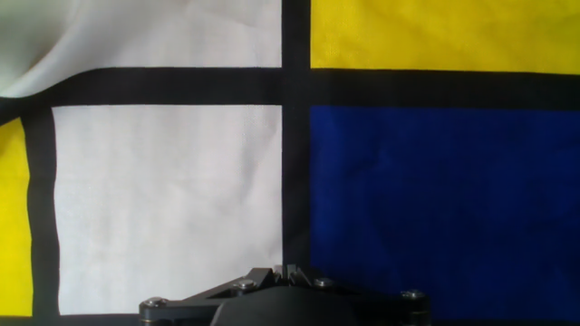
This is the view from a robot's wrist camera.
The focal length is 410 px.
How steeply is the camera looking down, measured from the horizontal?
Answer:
Roughly 86 deg
